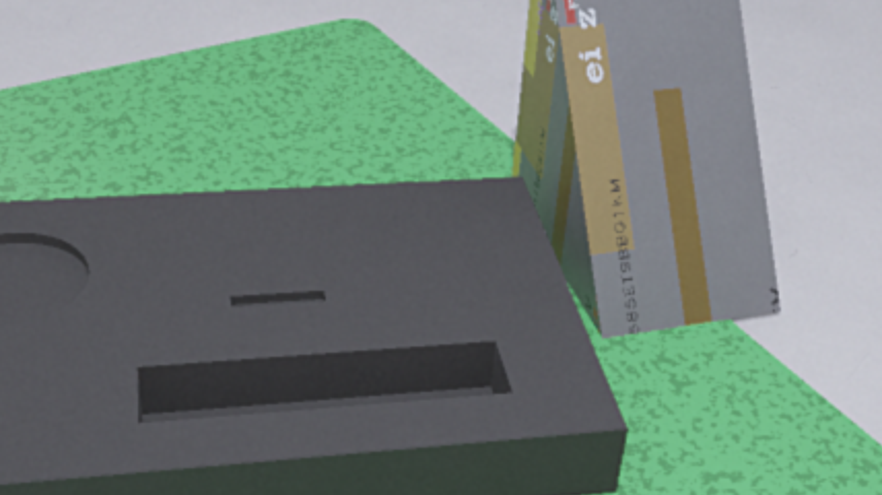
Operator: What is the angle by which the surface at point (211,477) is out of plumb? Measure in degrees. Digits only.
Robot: 1
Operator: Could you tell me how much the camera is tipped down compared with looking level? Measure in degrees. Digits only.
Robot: 35
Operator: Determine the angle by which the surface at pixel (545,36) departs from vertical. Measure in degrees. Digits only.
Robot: 0
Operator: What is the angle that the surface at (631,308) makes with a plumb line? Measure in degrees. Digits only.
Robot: 39
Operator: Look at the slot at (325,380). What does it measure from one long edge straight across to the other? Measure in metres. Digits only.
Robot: 0.024
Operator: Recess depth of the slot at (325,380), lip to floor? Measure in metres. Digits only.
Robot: 0.018
